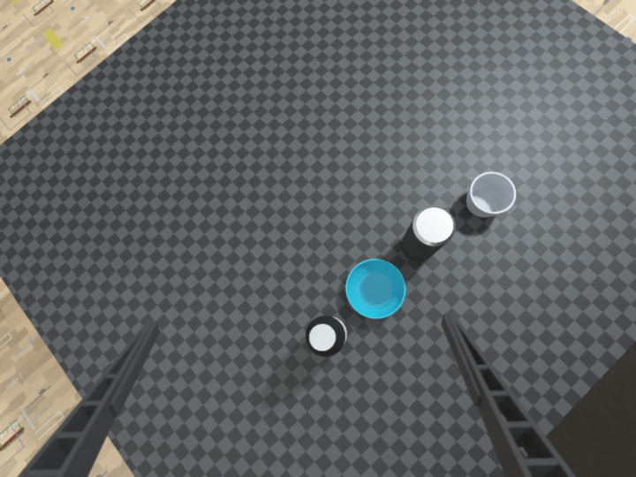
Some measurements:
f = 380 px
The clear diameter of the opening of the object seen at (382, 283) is 8.6 centimeters.
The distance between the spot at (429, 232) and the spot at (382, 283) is 14.9 centimeters.
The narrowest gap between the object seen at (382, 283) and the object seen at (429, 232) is 2.8 centimeters.
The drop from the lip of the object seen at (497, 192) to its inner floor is 4.5 centimeters.
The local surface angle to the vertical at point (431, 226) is 90 degrees.
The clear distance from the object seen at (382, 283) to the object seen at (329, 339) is 2.7 centimeters.
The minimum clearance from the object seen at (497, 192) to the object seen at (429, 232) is 6.9 centimeters.
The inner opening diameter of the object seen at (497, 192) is 6.1 centimeters.
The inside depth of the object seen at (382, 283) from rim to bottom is 2.7 centimeters.
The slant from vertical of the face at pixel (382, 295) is 90 degrees.
